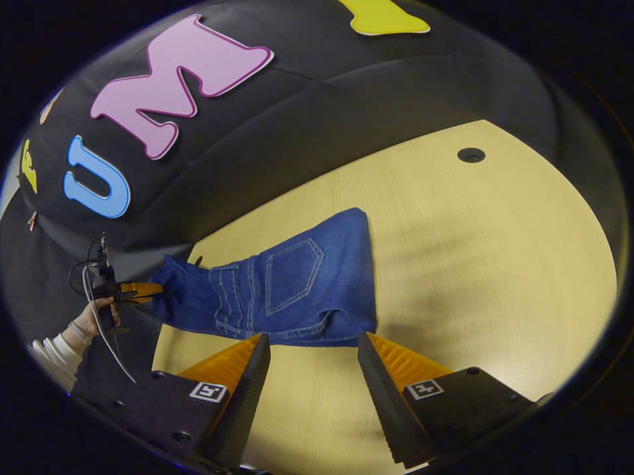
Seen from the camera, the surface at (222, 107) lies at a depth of 0.320 meters.
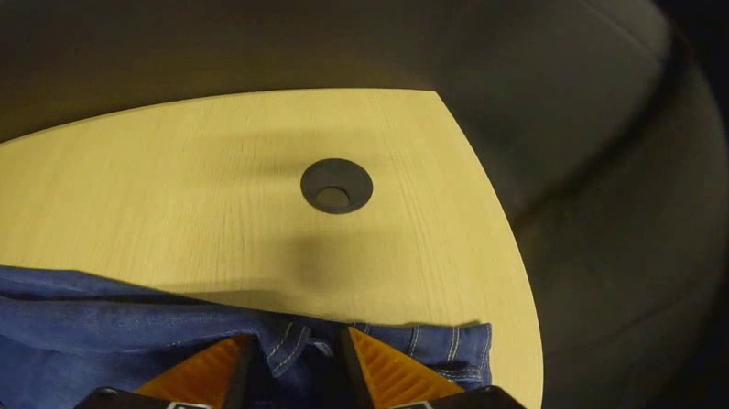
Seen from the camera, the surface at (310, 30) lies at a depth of 0.192 meters.
